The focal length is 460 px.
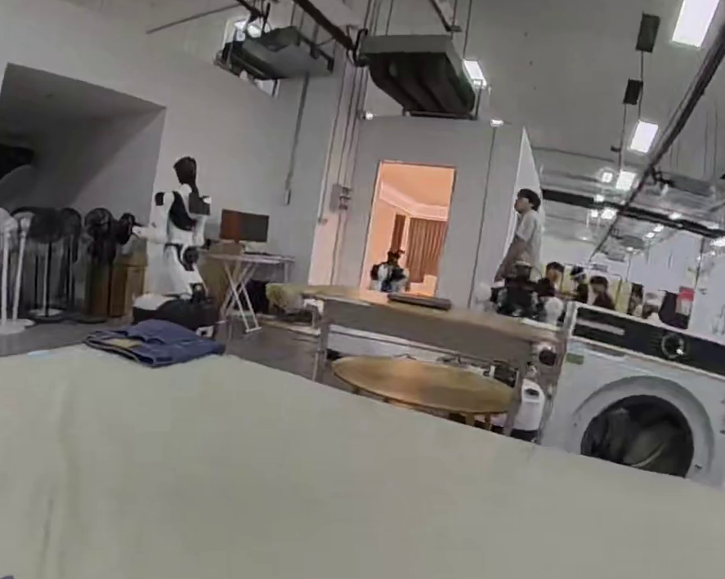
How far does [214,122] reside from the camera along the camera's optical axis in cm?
537.4

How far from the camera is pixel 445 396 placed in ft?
5.214

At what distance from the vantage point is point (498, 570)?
15.10 inches

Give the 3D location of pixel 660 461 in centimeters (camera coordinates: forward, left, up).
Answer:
(110.5, -87.7, -45.4)

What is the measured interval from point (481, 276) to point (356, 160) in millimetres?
2501

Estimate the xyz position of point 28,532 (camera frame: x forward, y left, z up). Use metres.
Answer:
(0.304, 0.305, -0.199)

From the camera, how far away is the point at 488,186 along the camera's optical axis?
613.1 centimetres

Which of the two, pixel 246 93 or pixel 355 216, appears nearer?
pixel 246 93

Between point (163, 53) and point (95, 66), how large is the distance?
0.890 m

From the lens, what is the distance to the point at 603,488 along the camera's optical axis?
0.635 m

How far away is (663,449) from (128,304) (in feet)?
15.730

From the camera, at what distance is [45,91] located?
3.790m

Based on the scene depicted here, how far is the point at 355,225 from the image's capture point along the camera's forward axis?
681.5 cm

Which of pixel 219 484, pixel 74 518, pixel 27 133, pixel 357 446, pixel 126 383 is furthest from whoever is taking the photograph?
pixel 27 133

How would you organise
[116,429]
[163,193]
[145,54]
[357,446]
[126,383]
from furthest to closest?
[145,54] > [163,193] > [126,383] > [357,446] > [116,429]

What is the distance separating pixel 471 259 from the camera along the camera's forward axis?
20.330ft

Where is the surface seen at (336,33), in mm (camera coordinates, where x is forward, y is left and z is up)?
(5292, 303, 3187)

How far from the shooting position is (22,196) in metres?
4.982

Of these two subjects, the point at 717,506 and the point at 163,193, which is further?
the point at 163,193

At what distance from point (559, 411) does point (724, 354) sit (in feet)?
1.680

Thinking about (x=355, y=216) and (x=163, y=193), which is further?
(x=355, y=216)

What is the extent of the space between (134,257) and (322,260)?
2.634 meters

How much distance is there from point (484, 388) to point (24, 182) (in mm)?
6094
